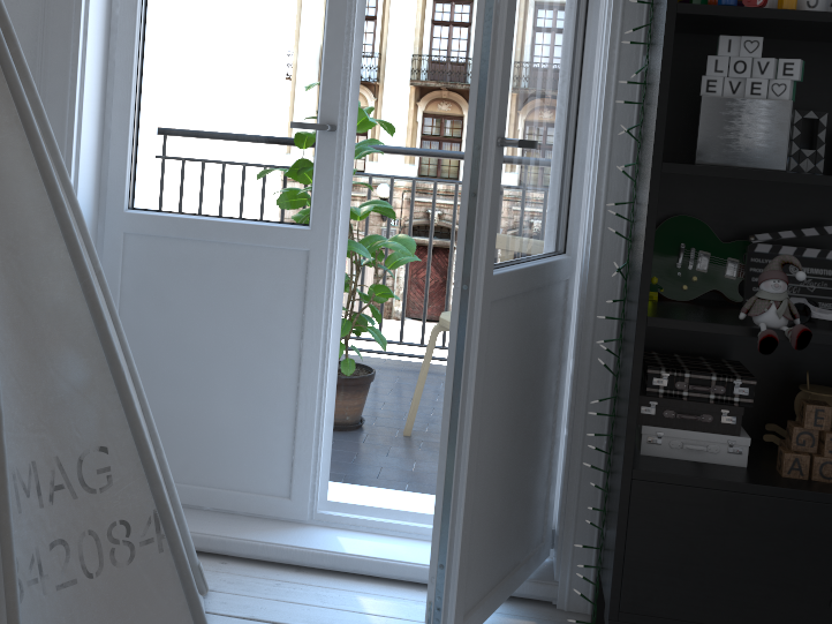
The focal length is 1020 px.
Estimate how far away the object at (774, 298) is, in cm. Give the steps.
Opposite edges: (774, 258), (773, 351)
Actual size ≈ 17.9 cm
Apparent size = √((774 − 773)² + (351 − 258)²) = 93 px
Distance from the camera = focal length × actual size / apparent size = 1020 × 17.9 / 93 = 196.3 cm
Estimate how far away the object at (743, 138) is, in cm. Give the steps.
Opposite edges: (698, 128), (789, 135)
Actual size ≈ 18.3 cm
Apparent size = √((789 − 698)² + (135 − 128)²) = 91 px
Distance from the camera = focal length × actual size / apparent size = 1020 × 18.3 / 91 = 205.1 cm
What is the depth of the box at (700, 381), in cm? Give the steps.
Opposite edges: (644, 371), (756, 383)
Actual size ≈ 24.0 cm
Apparent size = √((756 − 644)² + (383 − 371)²) = 113 px
Distance from the camera = focal length × actual size / apparent size = 1020 × 24.0 / 113 = 216.6 cm
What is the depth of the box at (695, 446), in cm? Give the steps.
Opposite edges: (640, 445), (749, 447)
Actual size ≈ 23.2 cm
Apparent size = √((749 − 640)² + (447 − 445)²) = 109 px
Distance from the camera = focal length × actual size / apparent size = 1020 × 23.2 / 109 = 217.1 cm
